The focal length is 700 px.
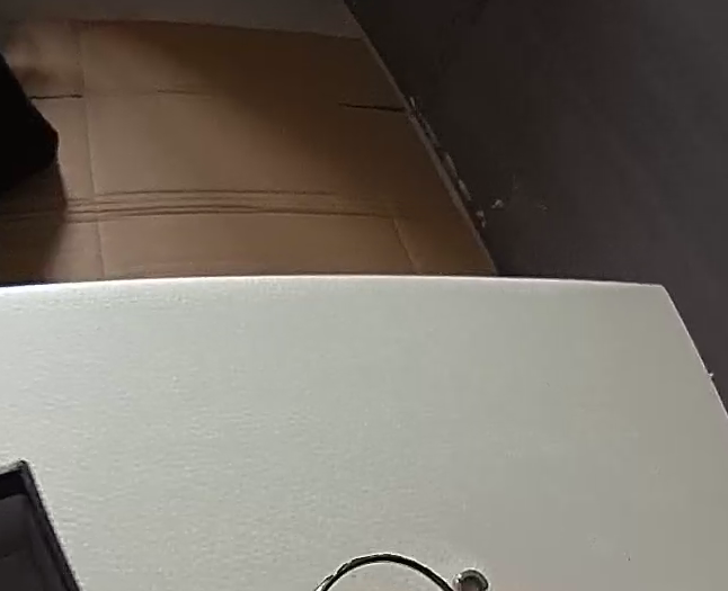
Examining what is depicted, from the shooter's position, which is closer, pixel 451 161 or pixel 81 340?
pixel 81 340

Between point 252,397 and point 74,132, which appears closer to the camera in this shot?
point 252,397

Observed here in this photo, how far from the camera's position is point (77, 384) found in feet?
0.700

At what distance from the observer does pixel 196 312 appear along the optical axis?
24.9cm

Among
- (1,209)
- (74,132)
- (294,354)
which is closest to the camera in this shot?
(294,354)

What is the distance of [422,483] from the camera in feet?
0.788

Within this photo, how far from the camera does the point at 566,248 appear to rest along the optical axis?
910mm

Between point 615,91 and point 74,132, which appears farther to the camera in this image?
point 74,132

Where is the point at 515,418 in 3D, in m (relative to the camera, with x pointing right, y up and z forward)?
(0.062, -0.048, 0.276)

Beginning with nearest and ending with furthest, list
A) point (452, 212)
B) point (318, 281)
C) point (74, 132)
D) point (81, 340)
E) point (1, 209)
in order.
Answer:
point (81, 340) < point (318, 281) < point (1, 209) < point (74, 132) < point (452, 212)

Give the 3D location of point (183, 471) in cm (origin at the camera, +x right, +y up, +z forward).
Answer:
(-5.7, -5.5, 20.9)

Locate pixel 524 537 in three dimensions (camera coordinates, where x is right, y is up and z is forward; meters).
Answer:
(0.062, -0.088, 0.243)

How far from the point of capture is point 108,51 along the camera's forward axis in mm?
1058

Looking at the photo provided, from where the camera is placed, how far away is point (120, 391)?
0.714ft

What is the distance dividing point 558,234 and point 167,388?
0.782 meters

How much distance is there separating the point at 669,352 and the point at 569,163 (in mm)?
607

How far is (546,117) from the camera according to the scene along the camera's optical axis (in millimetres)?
939

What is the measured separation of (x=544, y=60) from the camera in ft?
3.055

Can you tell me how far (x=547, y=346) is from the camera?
309 millimetres

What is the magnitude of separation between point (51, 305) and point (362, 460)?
123mm

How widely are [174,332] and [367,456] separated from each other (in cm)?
8.2

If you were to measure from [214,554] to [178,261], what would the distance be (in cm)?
67.0

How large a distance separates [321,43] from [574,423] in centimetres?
114.4
